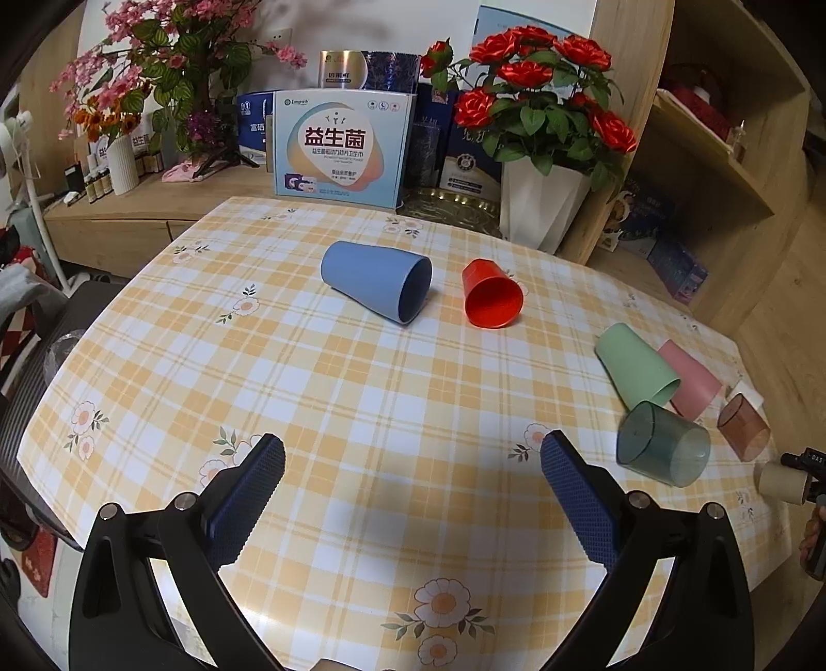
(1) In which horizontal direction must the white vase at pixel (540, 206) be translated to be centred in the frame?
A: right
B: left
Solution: B
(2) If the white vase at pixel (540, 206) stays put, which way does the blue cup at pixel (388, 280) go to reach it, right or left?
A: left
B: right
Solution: B
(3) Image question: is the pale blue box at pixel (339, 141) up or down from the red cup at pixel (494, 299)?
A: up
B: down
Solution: A
